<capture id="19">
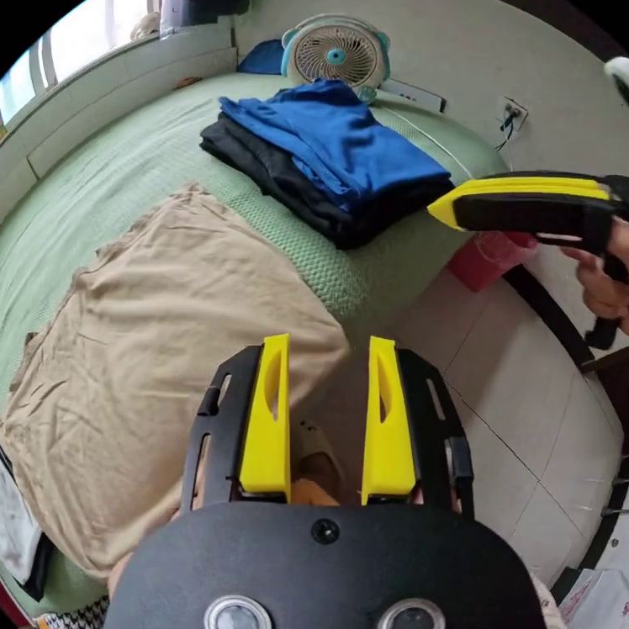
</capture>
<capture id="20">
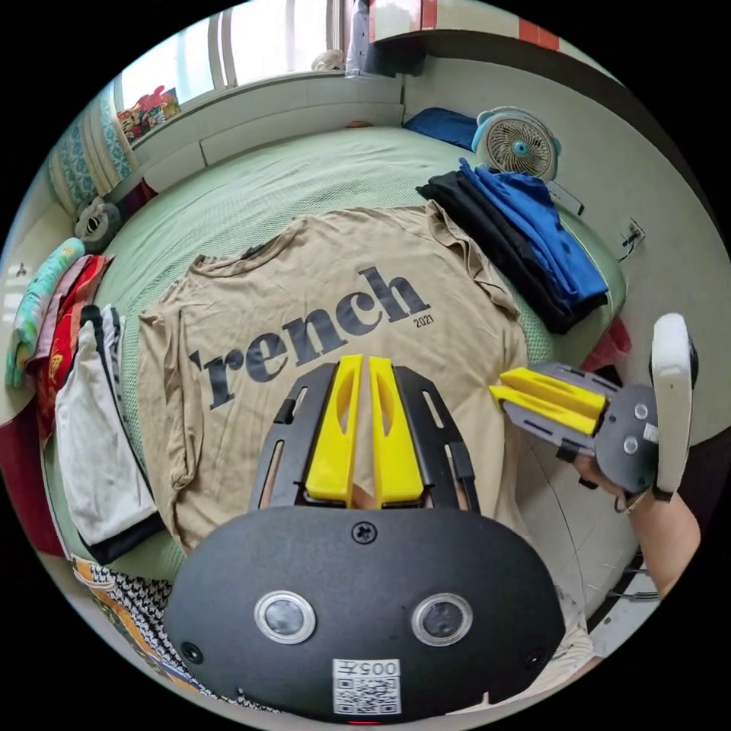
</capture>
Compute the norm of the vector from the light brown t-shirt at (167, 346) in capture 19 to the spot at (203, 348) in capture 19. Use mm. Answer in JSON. {"value_mm": 47}
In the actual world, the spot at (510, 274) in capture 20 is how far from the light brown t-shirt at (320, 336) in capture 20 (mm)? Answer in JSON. {"value_mm": 312}
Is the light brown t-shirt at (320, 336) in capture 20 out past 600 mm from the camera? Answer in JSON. {"value": false}
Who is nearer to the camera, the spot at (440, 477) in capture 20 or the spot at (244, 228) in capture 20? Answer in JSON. {"value": "spot at (440, 477) in capture 20"}
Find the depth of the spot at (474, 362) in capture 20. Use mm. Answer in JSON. {"value_mm": 250}
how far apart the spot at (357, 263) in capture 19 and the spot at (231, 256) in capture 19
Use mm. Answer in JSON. {"value_mm": 160}
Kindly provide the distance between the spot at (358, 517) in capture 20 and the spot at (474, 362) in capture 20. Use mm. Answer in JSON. {"value_mm": 247}
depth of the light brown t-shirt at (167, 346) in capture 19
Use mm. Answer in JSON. {"value_mm": 241}
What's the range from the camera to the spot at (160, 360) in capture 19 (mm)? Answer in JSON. {"value_mm": 233}
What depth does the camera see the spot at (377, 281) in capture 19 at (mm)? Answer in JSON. {"value_mm": 311}
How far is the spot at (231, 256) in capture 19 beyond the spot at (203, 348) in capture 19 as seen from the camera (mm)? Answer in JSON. {"value_mm": 46}
